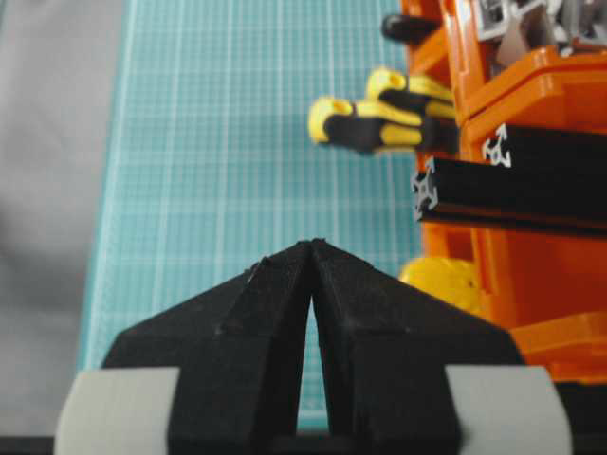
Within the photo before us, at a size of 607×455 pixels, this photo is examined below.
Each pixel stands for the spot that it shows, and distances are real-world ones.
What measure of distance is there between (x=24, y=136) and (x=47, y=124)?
0.024 metres

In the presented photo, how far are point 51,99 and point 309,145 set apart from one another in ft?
0.807

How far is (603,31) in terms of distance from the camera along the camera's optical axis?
0.890 feet

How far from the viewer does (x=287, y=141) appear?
554 mm

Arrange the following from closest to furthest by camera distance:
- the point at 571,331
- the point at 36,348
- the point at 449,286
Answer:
the point at 571,331 < the point at 449,286 < the point at 36,348

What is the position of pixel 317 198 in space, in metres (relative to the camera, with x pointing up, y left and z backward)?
(0.034, -0.015, -0.534)

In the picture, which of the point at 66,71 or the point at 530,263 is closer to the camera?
the point at 530,263

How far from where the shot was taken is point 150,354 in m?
0.075

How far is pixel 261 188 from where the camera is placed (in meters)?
0.539

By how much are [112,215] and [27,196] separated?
0.273 feet

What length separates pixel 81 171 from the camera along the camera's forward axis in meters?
0.550

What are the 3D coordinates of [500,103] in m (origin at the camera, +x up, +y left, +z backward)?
(0.056, -0.084, -0.259)

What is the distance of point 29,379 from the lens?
50.5cm

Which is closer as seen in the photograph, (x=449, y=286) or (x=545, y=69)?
(x=545, y=69)

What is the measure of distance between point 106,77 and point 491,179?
448mm

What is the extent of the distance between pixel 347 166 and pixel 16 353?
0.321 metres

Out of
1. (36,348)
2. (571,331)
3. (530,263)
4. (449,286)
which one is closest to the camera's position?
(571,331)

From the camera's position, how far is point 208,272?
0.514 metres

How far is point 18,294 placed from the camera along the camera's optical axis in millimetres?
525

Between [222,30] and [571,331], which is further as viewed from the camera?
[222,30]

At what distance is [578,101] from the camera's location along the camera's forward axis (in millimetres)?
245

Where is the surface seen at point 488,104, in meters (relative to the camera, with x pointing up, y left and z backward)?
(0.057, -0.082, -0.266)

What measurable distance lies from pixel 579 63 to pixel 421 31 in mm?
161
